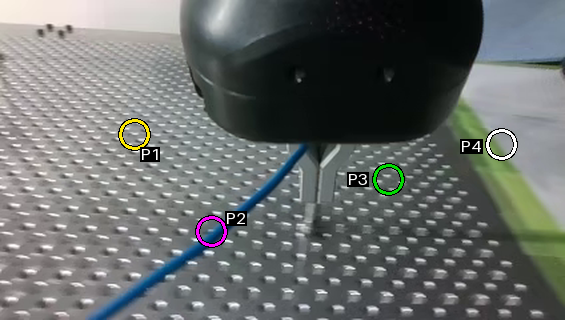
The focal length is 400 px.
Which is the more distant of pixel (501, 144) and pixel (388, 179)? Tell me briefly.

Pixel (501, 144) is the more distant one.

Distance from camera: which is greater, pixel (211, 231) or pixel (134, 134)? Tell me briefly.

Farther: pixel (134, 134)

